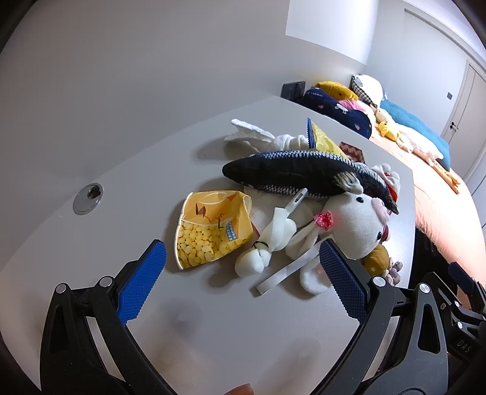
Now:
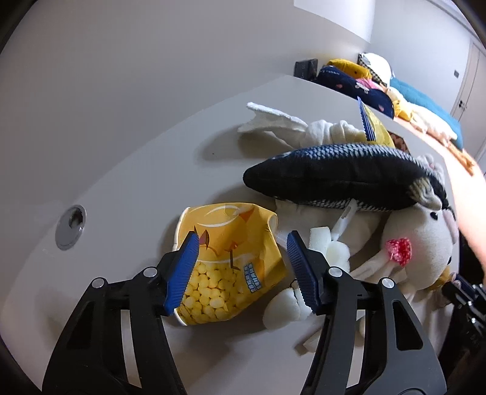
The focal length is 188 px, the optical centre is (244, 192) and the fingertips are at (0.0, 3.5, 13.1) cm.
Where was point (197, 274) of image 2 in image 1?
[195, 232]
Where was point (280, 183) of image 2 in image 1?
[244, 172]
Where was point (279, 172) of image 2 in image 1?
[243, 165]
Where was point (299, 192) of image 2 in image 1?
[256, 179]
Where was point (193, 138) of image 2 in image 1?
[191, 142]
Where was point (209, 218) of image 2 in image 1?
[206, 199]
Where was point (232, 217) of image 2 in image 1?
[222, 199]
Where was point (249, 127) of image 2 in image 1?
[232, 137]
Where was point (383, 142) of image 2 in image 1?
[327, 150]
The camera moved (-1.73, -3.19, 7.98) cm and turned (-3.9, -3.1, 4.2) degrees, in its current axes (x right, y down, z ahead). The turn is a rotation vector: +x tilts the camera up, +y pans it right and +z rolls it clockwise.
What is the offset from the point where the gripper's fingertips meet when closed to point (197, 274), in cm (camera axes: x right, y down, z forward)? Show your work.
In image 1: (195, 232)
Lens distortion: too large to triangulate
Depth ≈ 11.6 cm
Right of the camera ≈ -3.2 cm
Down from the camera ≈ 5.6 cm
From the fingertips = (right, down, depth) - fingertips = (-3.2, 5.6, 11.6) - (0.0, 3.5, 13.1) = (-3.2, 2.1, -1.5) cm
Between the fingers? maybe
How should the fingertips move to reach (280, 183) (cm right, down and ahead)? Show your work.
In image 1: (244, 172)
Lens distortion: small
Corrected for the turn = (244, 172) rotated by (3.9, 3.1, -4.2) degrees = (252, 159)
Shift in x = 252 - 280 = -28 px
Pixels from centre = 252 - 244 = 8 px
Depth = (focal length · move right - pixels from centre · move ahead) / shift = (188 · (-1.73) - 8 · 7.98) / (-28) = (-325.24 - 63.84) / (-28) = -389.08 / (-28) = 13.9 cm
Right of the camera = (x - centre x) · depth / focal length = (280 - 244) · 13.9 / 188 = 2.7 cm
Down from the camera = (y - centre y) · depth / focal length = (183 - 192) · 13.9 / 188 = -0.7 cm
From the fingertips = (right, down, depth) - fingertips = (2.7, -0.7, 13.9) - (0.0, 3.5, 13.1) = (2.7, -4.2, 0.8) cm
Between the fingers? no
